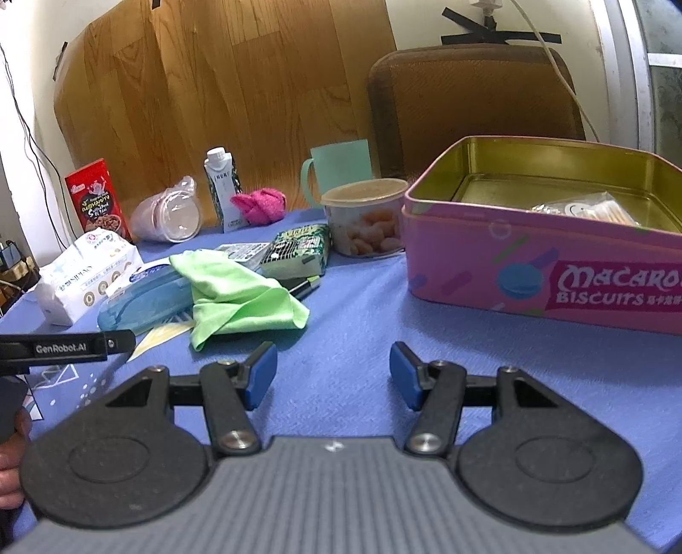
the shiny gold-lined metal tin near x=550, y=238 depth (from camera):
137mm
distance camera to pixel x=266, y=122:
488mm
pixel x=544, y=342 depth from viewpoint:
147mm
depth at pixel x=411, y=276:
210mm
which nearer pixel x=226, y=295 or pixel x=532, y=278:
pixel x=532, y=278
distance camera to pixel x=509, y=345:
154mm
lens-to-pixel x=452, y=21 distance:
356mm
